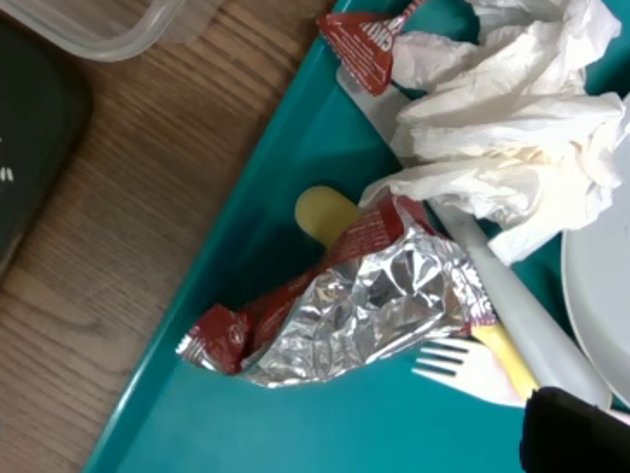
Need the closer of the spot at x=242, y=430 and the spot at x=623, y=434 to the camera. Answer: the spot at x=623, y=434
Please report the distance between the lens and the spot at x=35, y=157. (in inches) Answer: 9.6 inches
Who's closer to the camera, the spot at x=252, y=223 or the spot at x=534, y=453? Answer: the spot at x=534, y=453
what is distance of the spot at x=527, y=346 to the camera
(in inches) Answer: 9.3 inches
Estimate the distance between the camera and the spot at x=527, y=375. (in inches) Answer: 9.6 inches
